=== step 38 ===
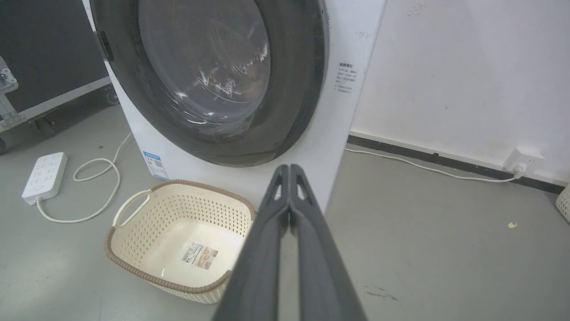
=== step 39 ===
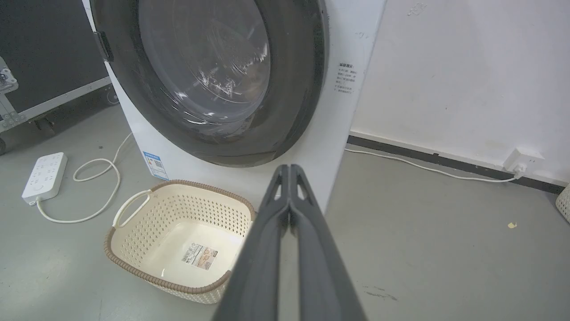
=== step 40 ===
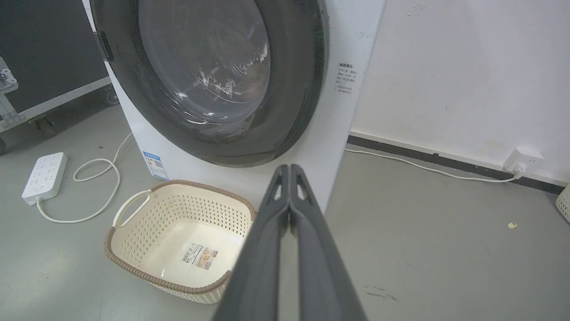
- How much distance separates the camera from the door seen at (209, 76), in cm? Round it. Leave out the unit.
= 47
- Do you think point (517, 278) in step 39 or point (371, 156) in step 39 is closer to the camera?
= point (517, 278) in step 39
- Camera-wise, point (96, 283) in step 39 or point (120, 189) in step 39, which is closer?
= point (96, 283) in step 39
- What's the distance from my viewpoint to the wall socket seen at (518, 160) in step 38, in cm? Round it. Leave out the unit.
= 79
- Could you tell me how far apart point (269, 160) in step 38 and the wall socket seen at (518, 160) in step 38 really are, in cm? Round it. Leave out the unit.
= 100
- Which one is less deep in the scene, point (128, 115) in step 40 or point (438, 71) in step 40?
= point (128, 115) in step 40
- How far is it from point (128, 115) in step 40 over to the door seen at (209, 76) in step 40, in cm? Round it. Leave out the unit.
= 31
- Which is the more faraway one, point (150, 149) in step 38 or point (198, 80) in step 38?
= point (150, 149) in step 38
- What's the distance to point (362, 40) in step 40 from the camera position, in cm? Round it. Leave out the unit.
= 31
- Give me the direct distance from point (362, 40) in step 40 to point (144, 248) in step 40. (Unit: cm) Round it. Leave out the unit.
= 67
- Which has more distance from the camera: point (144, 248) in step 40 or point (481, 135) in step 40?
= point (481, 135) in step 40
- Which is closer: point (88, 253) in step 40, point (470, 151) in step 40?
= point (88, 253) in step 40
